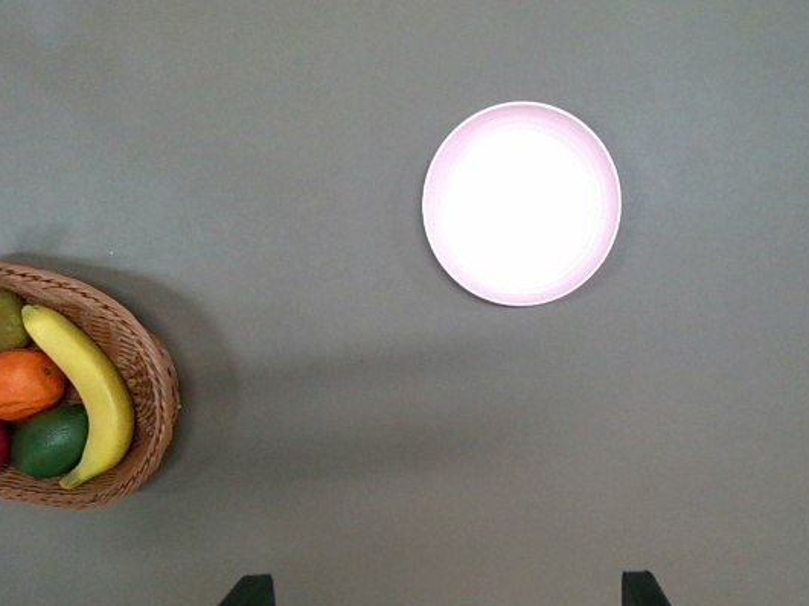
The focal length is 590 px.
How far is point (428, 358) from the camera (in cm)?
63.7
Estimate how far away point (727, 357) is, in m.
0.628
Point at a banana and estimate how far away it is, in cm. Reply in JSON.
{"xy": [83, 390], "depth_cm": 59.9}
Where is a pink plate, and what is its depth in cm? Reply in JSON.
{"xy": [521, 201], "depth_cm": 59.3}
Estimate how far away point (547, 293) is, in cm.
60.2
